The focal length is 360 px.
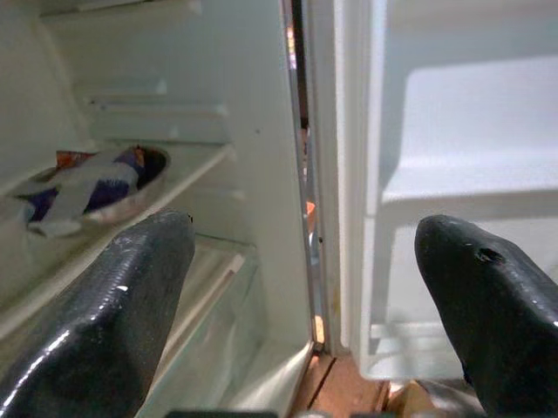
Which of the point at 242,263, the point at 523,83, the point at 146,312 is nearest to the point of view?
the point at 146,312

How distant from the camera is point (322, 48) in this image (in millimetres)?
370

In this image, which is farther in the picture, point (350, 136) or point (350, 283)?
point (350, 283)

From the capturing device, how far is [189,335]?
44.0cm

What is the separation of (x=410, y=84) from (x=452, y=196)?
0.13 meters

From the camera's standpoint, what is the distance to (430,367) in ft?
1.88

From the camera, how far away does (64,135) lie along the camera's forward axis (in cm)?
53.2

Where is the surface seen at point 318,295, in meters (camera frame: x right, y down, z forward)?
(0.062, 0.146, 0.611)

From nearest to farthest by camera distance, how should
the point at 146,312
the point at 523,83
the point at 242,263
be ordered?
the point at 146,312, the point at 523,83, the point at 242,263

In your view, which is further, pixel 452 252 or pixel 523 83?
pixel 523 83

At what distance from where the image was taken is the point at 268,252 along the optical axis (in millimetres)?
588

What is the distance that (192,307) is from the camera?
45.7 centimetres

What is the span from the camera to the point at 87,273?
0.07 metres

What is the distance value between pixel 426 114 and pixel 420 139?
1.23 inches

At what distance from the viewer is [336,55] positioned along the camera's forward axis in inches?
14.26

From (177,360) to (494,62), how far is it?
1.603 ft

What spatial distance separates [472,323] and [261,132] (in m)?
0.42

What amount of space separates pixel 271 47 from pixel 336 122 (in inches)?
4.38

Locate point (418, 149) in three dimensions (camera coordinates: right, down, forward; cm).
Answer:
(16.5, -7.5, 42.9)

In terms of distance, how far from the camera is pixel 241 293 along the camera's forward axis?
56.4 centimetres

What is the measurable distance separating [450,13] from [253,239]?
39.8 centimetres

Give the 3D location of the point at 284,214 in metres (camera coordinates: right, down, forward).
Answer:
(0.003, 0.006, 0.534)
